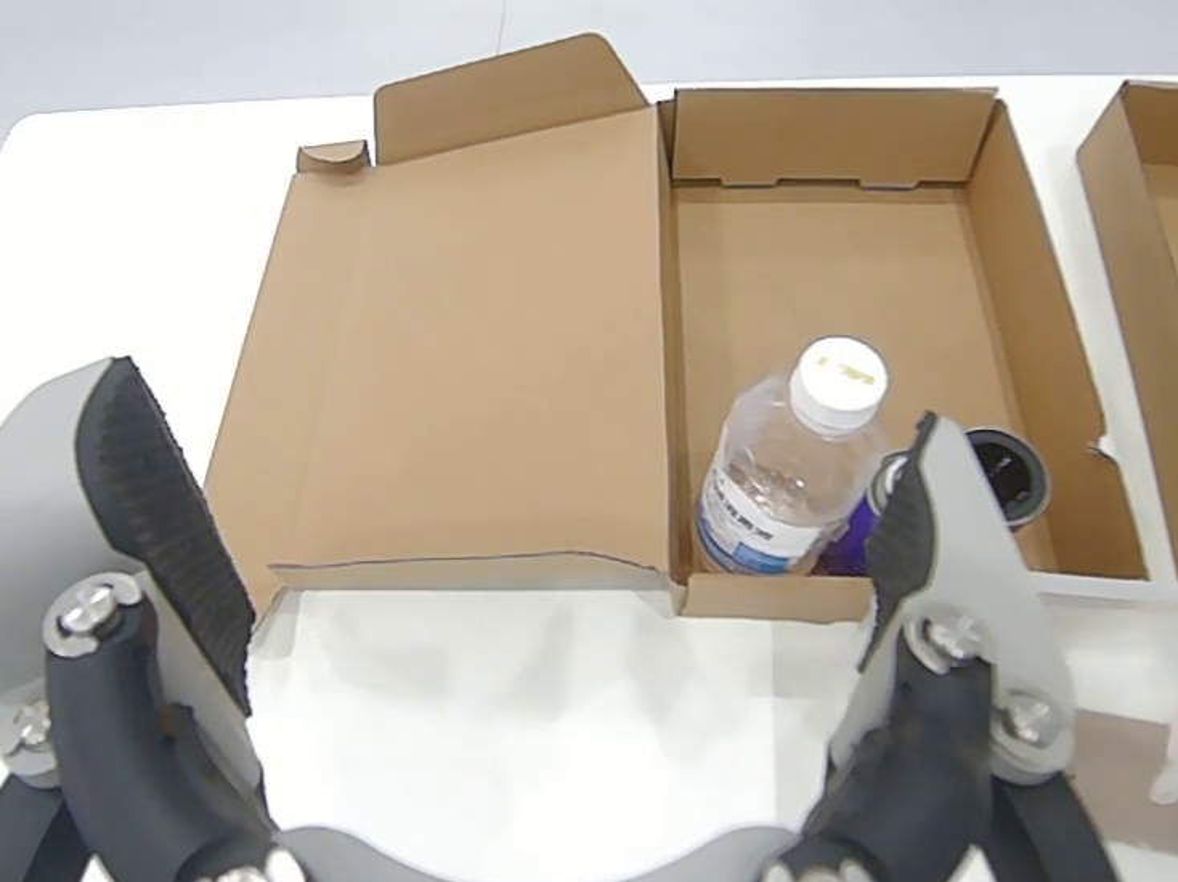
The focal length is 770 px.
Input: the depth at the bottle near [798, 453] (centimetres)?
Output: around 28.8 cm
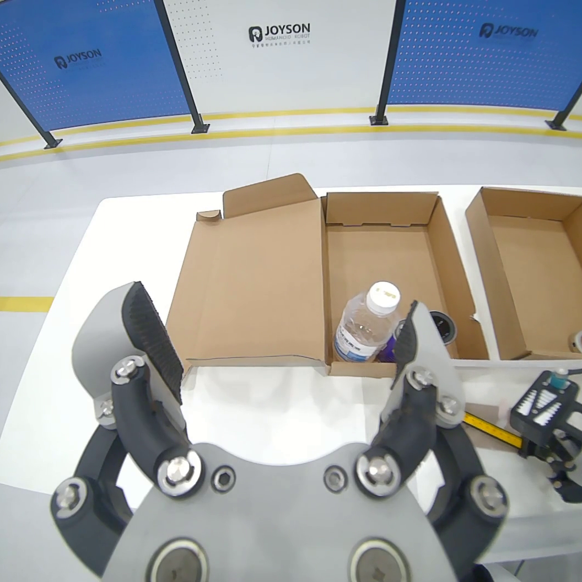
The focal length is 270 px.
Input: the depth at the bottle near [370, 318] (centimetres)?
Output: around 28.5 cm
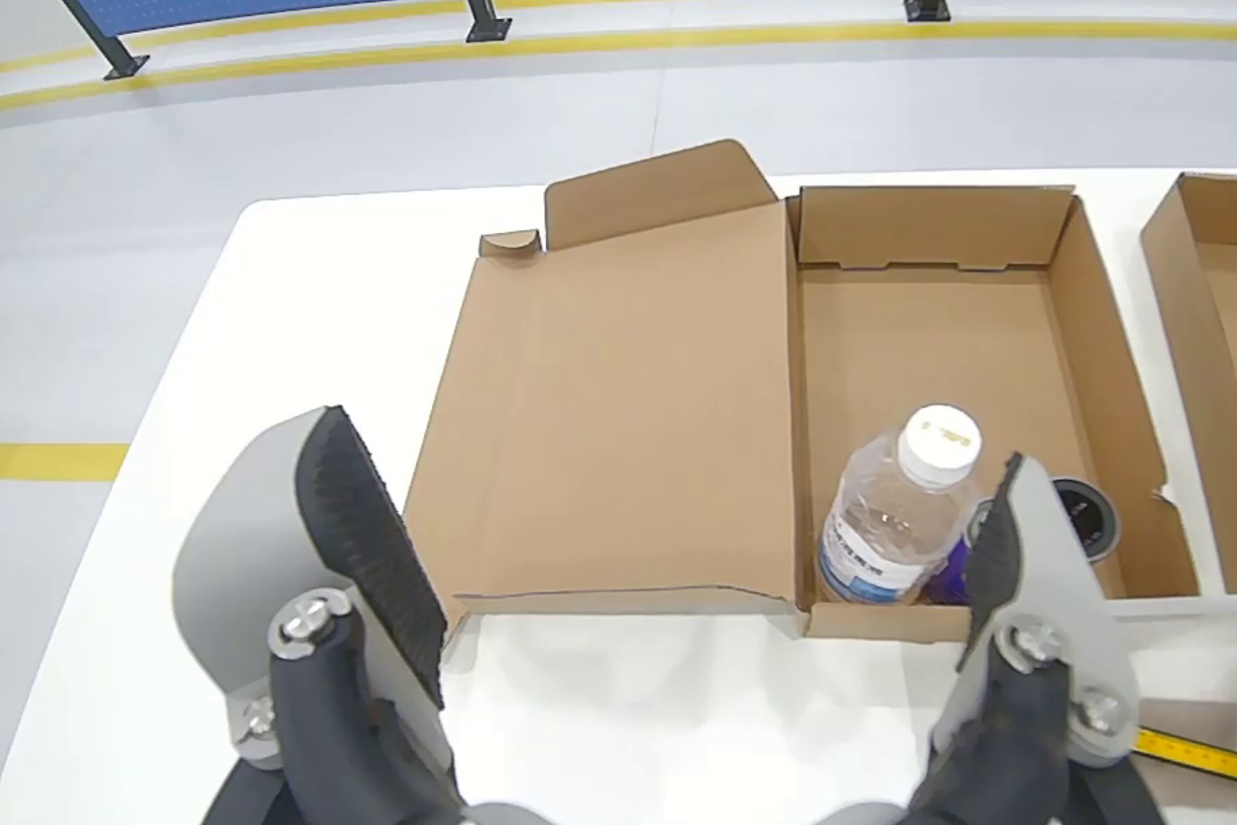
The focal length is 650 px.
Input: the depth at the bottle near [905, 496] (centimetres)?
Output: around 28.6 cm
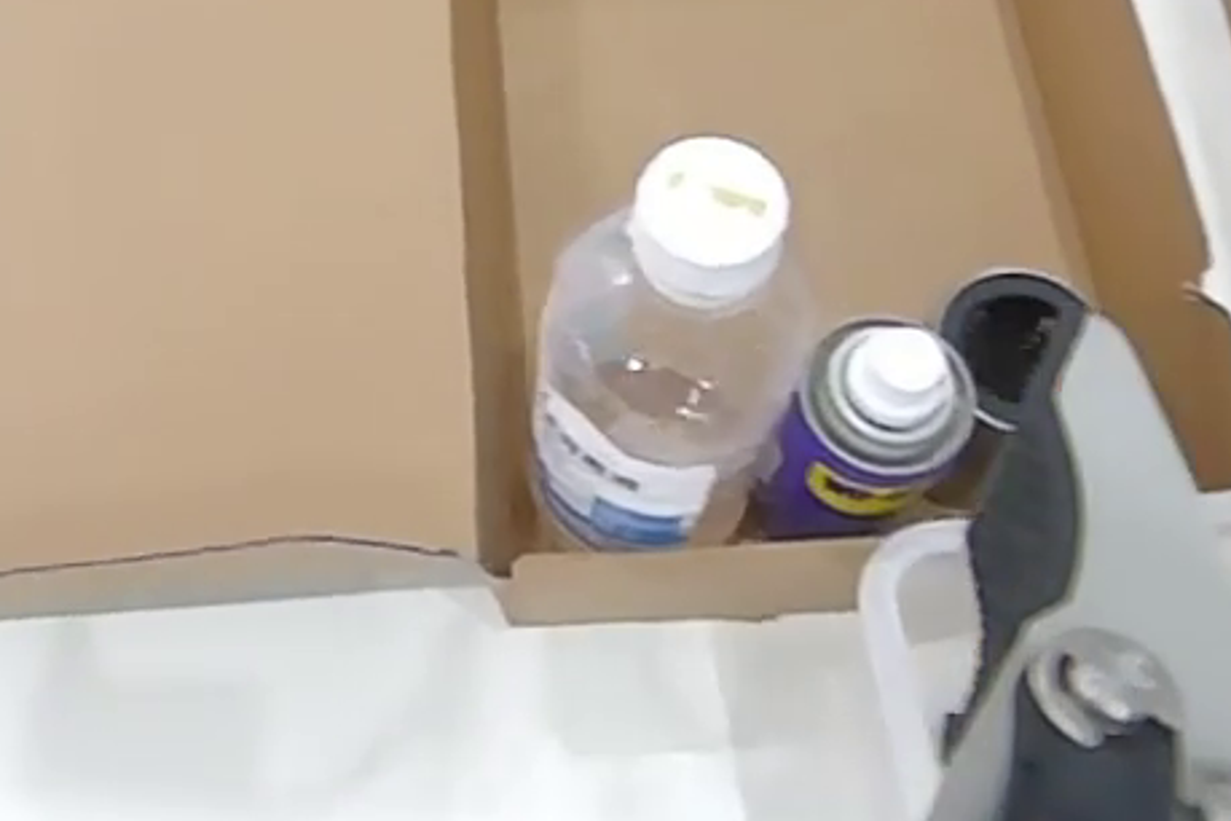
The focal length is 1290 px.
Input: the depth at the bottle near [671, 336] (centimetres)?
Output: around 27.6 cm
